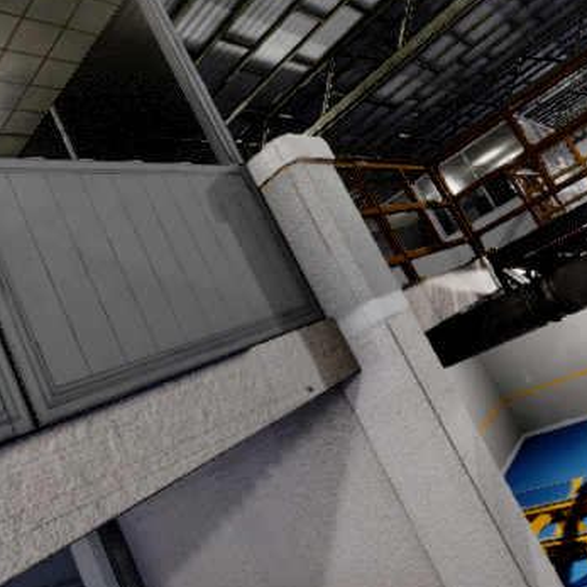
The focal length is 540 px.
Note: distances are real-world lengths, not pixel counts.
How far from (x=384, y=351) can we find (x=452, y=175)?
13.9m

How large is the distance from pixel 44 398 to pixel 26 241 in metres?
0.69

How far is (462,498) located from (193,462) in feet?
5.93

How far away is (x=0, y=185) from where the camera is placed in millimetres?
2309

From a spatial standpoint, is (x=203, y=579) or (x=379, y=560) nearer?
(x=379, y=560)

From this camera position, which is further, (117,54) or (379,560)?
(117,54)

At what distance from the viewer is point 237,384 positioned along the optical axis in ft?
8.93

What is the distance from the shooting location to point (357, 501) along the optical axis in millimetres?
3787

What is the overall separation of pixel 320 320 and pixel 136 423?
1648 millimetres

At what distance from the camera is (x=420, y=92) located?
14546 mm

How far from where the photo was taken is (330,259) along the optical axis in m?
3.54

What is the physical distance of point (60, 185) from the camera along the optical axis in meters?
2.53

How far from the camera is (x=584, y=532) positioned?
25.4 ft

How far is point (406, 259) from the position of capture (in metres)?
4.95

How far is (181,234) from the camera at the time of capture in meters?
2.98

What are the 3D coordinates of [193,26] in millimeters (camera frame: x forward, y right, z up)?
(7859, -1485, 3973)

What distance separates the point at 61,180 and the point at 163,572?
4.16 m

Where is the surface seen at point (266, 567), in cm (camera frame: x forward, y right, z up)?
(441, -22, -218)

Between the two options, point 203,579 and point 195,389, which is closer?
point 195,389

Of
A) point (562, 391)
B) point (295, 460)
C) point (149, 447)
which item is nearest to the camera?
point (149, 447)

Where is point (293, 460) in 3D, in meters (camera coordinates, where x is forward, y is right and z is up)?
(4.06, 0.00, -1.23)

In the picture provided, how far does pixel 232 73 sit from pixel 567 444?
1039 cm

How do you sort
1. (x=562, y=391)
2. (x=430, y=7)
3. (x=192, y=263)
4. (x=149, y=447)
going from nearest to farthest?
1. (x=149, y=447)
2. (x=192, y=263)
3. (x=430, y=7)
4. (x=562, y=391)
